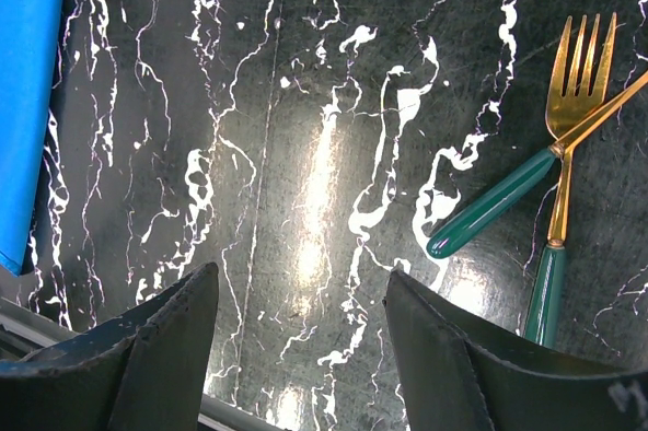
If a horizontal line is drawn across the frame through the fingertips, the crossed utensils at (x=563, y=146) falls above it.
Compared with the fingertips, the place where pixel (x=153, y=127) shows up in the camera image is higher.
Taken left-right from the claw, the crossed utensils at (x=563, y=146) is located 13 centimeters to the right.
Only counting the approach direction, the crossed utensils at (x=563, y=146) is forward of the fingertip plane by 8 centimeters.
